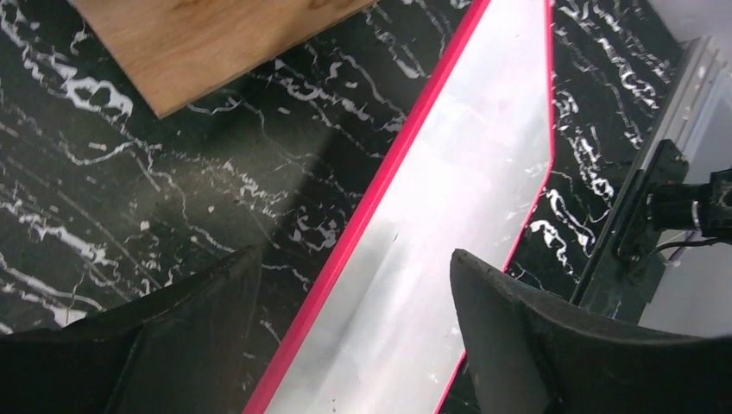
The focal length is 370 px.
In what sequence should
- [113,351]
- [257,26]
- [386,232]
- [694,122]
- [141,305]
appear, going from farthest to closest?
[694,122]
[257,26]
[386,232]
[141,305]
[113,351]

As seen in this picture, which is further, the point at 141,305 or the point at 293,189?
the point at 293,189

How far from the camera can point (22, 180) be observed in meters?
0.250

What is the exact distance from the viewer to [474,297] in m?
0.117

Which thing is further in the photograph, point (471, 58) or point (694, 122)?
point (694, 122)

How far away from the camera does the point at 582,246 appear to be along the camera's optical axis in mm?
473

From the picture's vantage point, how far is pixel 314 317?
0.148m

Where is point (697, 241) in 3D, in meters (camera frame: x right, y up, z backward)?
(0.484, -0.044, -0.527)

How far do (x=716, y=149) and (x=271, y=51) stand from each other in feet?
2.324

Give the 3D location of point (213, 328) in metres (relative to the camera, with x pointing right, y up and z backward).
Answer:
(-0.040, -0.032, -0.102)

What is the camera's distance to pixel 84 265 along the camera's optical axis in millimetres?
265

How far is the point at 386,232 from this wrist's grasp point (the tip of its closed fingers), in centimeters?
2.6

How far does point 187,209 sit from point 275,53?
145 millimetres

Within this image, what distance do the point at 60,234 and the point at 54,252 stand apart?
0.51 inches

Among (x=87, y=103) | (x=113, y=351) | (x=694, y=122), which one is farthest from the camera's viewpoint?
(x=694, y=122)

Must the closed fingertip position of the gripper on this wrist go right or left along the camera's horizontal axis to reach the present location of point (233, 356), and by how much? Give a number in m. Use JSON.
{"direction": "left", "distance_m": 0.038}

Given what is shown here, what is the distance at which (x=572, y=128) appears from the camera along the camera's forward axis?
463mm

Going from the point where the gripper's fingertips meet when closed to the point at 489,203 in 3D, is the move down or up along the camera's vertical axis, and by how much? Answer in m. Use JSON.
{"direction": "up", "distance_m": 0.023}

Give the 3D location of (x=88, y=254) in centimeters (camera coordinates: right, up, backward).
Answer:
(-19.5, -3.2, -26.6)

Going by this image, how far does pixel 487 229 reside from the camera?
0.980 feet

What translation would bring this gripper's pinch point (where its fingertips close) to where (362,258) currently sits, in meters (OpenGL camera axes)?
(0.004, -0.003, -0.012)

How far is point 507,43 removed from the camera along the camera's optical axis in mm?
205

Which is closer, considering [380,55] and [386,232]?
[386,232]

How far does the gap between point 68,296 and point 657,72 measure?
737 millimetres

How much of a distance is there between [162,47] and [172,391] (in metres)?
0.270

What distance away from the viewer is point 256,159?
312mm

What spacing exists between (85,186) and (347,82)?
0.739 feet
